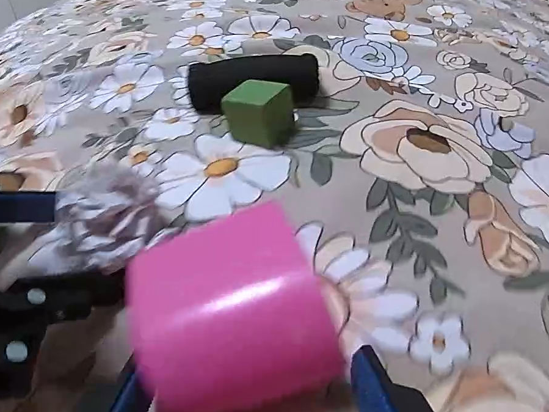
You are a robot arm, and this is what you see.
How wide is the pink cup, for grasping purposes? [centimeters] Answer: 5.2 cm
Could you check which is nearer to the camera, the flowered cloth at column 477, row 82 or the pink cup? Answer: the pink cup
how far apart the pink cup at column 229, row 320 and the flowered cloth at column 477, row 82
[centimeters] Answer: 28.3 cm
